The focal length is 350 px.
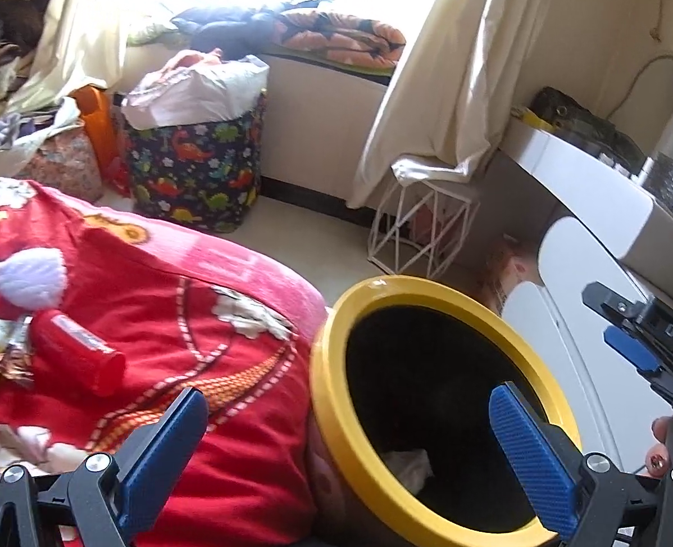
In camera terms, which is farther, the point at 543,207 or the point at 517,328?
the point at 543,207

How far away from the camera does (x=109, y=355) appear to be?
0.582 feet

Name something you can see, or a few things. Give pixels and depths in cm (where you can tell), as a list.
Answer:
- crinkled snack wrapper [6,358]
- white bow [1,273]
- red blanket [209,444]
- red tube [80,352]: 17.2 cm

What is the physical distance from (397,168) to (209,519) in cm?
115.5

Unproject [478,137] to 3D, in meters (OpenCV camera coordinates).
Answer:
(0.480, -0.470, 1.047)

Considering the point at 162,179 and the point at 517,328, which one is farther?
the point at 162,179

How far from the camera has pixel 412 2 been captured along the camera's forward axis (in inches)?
46.07

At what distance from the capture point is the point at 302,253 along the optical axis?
128.7 cm

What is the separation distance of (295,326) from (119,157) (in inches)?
60.28

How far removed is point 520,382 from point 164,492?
35.8cm

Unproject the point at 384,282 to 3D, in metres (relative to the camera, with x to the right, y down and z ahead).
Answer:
(0.044, 0.008, 0.316)

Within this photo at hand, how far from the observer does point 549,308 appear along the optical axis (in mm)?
665

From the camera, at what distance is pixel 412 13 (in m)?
1.186

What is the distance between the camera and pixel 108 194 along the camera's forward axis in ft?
4.095

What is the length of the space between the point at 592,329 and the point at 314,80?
1.266 metres

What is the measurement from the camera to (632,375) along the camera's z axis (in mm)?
374

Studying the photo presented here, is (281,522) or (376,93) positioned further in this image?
(376,93)

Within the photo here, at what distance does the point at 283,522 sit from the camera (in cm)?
18.9
